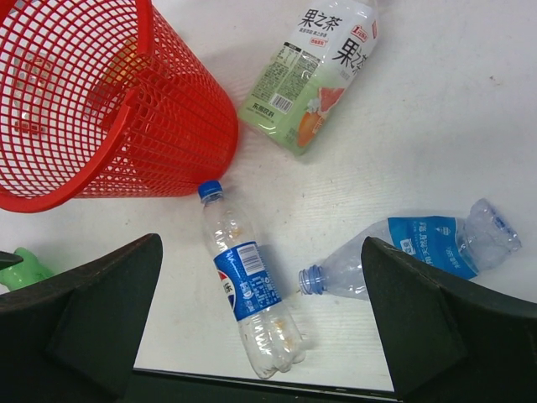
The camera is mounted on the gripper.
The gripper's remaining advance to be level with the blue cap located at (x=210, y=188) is 20.0 cm.
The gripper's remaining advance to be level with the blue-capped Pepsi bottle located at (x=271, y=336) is 3.6 cm.
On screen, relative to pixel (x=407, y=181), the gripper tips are lower.
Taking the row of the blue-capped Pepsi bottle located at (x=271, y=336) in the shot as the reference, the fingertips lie above it.
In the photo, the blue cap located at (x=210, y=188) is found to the left of the gripper.
